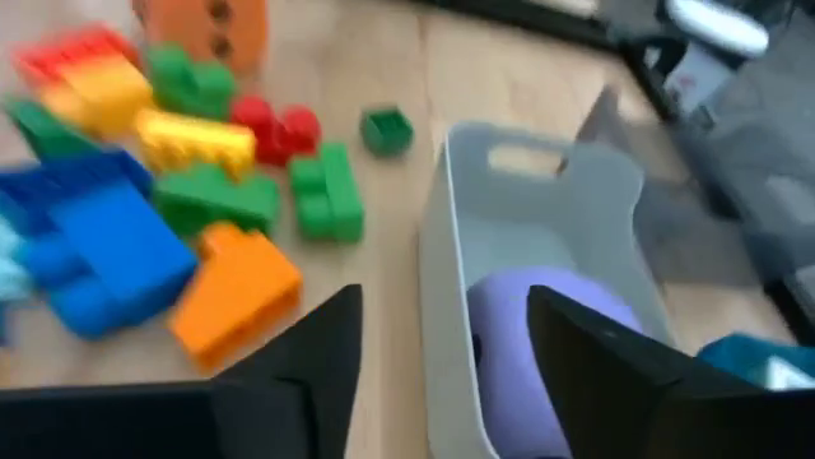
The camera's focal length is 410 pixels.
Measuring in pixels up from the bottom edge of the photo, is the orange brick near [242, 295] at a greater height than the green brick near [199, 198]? No
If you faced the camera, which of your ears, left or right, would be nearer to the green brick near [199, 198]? Right
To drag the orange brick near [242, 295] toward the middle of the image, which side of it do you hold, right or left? Right
